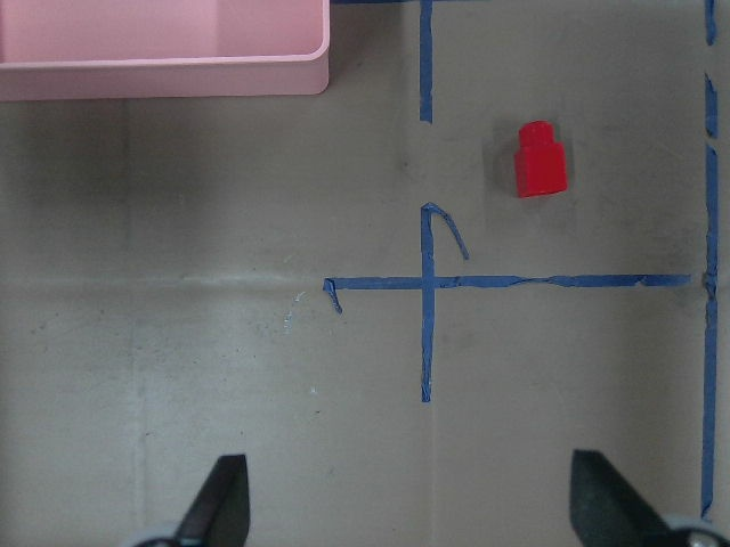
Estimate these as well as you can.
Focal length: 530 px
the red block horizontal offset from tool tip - Right: 12.2cm
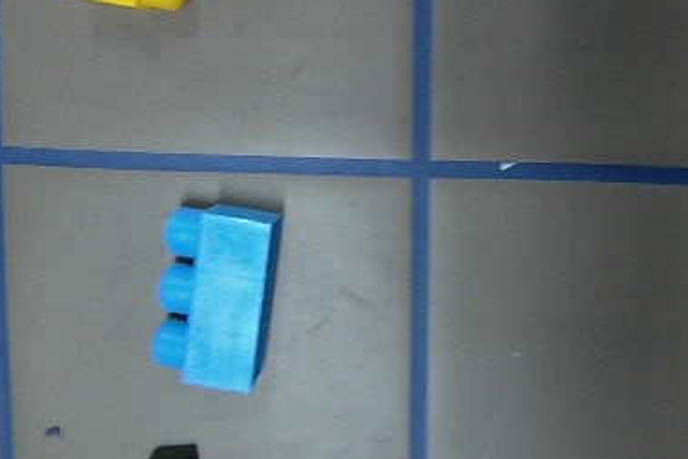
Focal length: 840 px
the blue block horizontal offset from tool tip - Left: 10.8cm
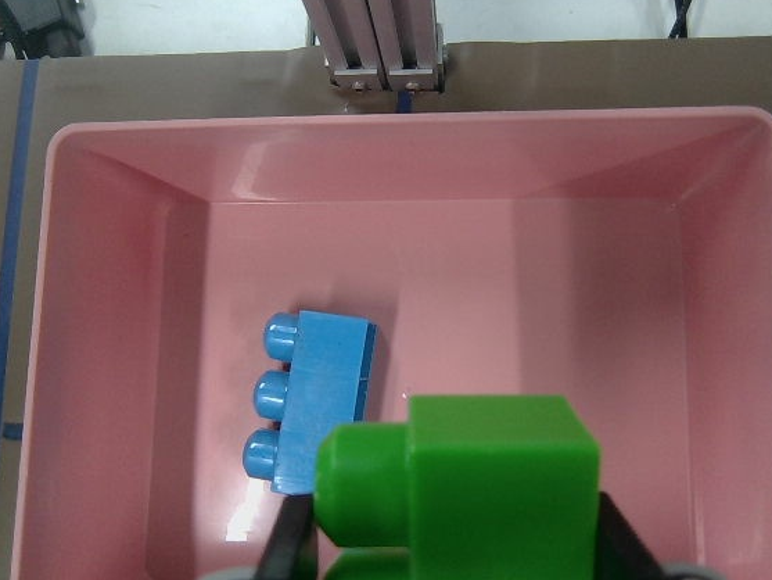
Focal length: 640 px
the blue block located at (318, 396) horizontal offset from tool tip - Left: 5.3cm
